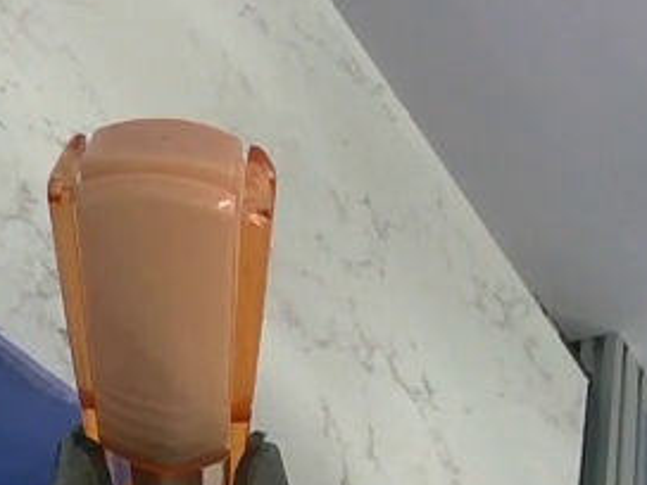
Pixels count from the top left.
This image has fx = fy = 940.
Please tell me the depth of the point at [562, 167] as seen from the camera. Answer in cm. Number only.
64.5
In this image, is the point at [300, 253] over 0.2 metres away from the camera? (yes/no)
Yes.
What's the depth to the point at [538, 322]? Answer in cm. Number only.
62.2
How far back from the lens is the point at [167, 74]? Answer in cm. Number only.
38.0
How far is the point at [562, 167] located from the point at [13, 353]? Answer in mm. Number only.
509
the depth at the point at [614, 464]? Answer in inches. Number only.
25.6
